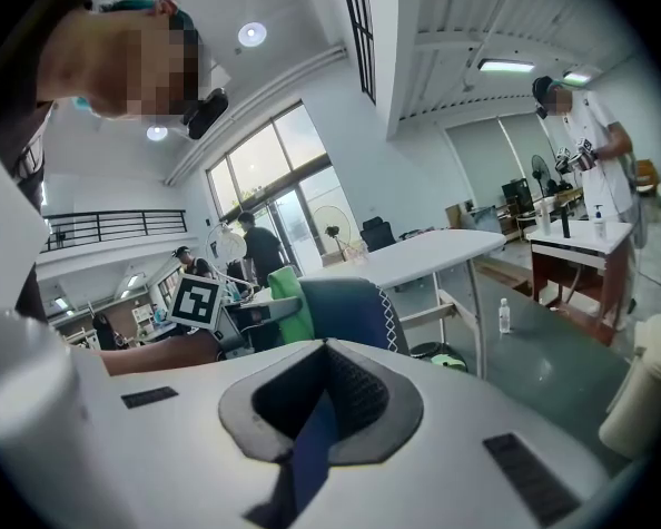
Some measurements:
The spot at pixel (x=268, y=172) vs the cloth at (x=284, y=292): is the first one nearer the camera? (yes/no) no
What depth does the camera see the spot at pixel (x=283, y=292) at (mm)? around 282 millimetres
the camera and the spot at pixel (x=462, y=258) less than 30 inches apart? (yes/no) yes
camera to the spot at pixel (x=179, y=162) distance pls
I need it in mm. around 3539 millimetres
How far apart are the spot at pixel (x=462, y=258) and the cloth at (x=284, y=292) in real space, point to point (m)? around 0.405 metres
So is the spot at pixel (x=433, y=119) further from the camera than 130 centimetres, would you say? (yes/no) yes
